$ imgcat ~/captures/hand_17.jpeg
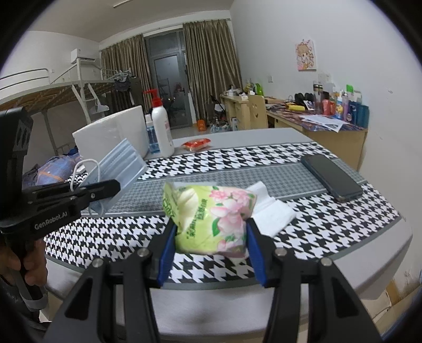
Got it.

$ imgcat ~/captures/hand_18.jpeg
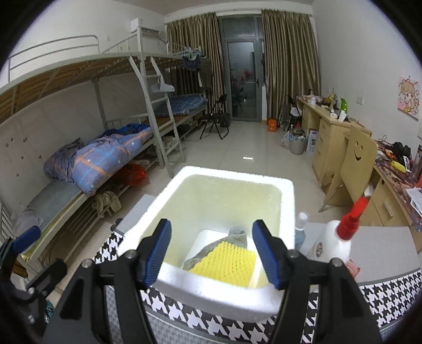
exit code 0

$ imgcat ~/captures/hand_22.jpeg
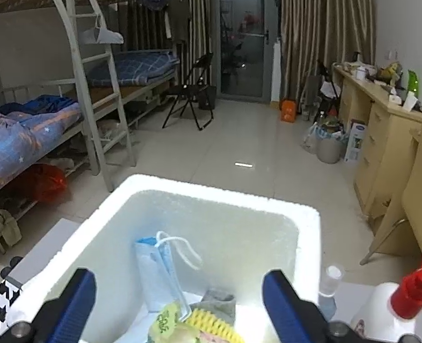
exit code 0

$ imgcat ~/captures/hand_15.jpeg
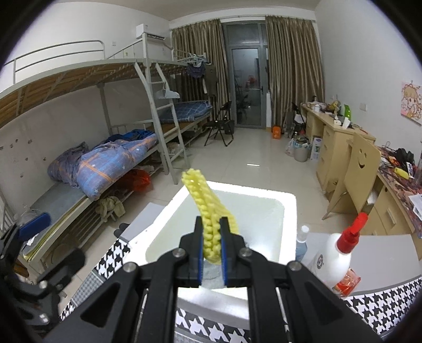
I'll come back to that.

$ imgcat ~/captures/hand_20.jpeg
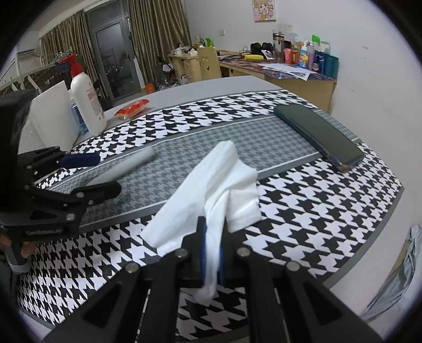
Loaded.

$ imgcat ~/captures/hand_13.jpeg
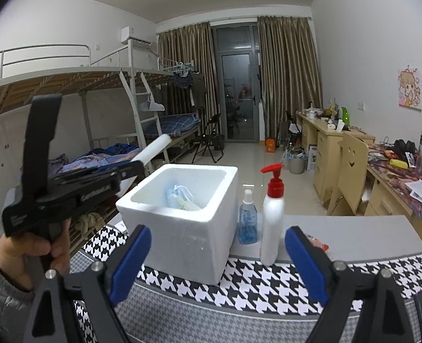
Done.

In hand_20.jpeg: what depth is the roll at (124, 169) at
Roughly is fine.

0.18 meters

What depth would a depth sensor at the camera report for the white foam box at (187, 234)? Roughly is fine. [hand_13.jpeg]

0.24 meters

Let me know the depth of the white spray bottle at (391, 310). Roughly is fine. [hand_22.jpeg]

0.15 meters

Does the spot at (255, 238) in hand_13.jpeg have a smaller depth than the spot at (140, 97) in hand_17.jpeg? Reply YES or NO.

YES

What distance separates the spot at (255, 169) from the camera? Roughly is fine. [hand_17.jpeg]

0.34 meters

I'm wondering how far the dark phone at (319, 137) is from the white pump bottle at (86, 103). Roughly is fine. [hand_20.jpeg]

0.41 meters

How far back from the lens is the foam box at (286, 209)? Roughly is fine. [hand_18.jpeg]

0.17 meters

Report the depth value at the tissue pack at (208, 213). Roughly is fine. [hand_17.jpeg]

0.10 meters

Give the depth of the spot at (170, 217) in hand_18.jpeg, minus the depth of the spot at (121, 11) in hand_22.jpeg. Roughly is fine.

-3.07 meters

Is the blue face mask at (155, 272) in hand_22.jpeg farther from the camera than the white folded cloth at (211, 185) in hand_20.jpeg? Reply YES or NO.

YES

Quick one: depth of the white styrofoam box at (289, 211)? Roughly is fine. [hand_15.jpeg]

0.19 meters

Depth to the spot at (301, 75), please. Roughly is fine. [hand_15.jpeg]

2.43 meters

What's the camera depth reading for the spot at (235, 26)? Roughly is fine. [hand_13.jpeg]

3.01 meters

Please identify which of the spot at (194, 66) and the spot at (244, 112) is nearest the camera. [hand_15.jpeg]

The spot at (194, 66)

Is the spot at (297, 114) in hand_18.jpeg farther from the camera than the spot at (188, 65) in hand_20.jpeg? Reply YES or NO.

YES

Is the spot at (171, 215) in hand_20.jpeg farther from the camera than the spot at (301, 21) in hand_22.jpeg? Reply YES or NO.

NO

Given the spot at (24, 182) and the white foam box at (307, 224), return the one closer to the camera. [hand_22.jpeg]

The white foam box at (307, 224)

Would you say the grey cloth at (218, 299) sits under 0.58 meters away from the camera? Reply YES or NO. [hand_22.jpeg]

YES

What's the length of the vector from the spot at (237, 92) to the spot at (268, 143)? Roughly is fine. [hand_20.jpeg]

0.21 meters

